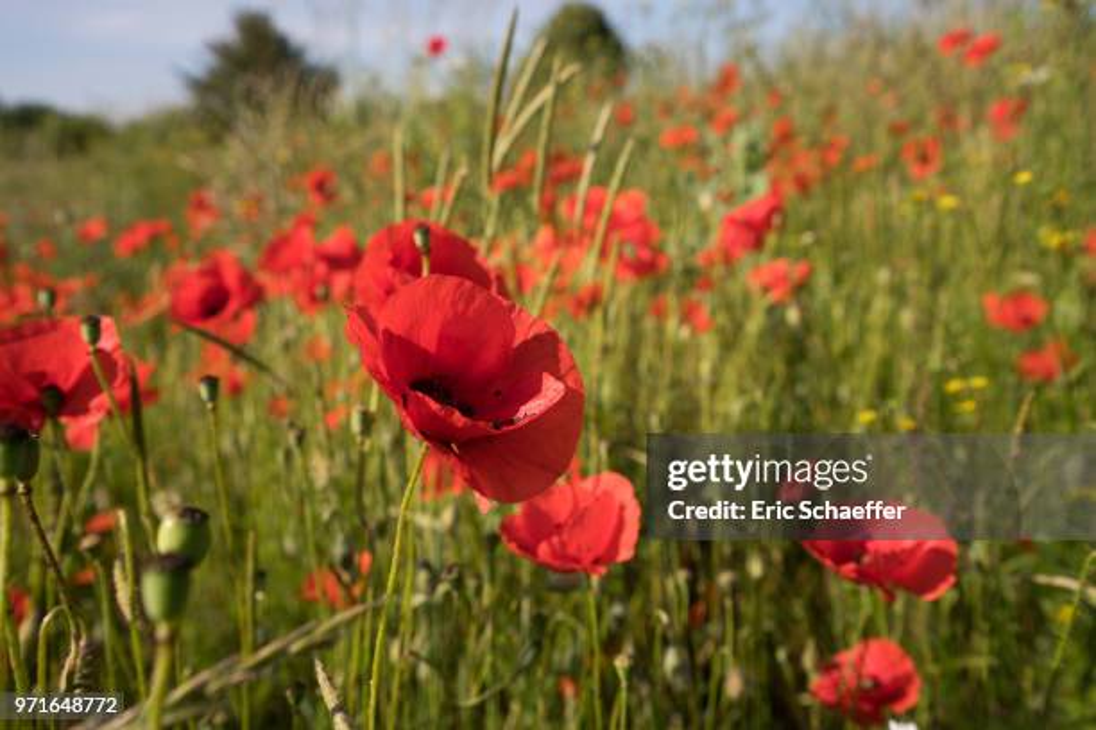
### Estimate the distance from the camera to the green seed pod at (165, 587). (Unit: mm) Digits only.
320

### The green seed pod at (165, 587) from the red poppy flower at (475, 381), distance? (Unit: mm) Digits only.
159

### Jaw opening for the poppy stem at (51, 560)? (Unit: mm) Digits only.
3

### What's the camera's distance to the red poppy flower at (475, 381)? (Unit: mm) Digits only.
462

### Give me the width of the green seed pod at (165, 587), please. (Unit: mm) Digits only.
10

